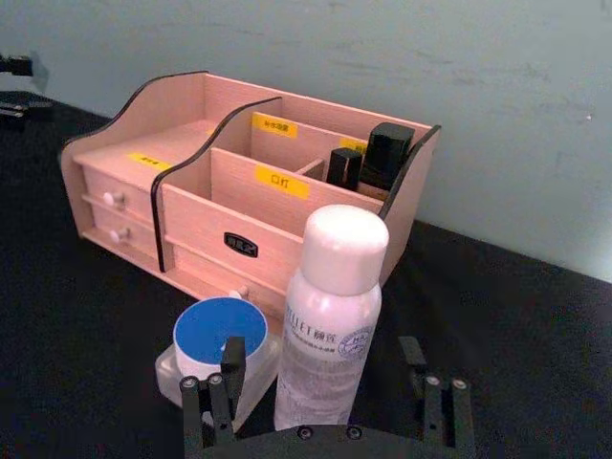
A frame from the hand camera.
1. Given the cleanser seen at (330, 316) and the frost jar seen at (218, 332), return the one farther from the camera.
The frost jar.
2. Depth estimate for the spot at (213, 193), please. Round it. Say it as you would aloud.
Fourteen inches.
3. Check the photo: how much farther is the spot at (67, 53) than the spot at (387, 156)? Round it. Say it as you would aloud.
Sixteen inches.
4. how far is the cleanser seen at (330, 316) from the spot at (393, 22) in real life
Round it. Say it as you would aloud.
Fourteen inches.
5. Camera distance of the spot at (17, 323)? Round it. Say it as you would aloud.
Eleven inches.
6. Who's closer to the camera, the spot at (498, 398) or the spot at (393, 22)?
The spot at (498, 398).
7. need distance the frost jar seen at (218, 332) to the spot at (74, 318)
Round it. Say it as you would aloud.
Six inches.
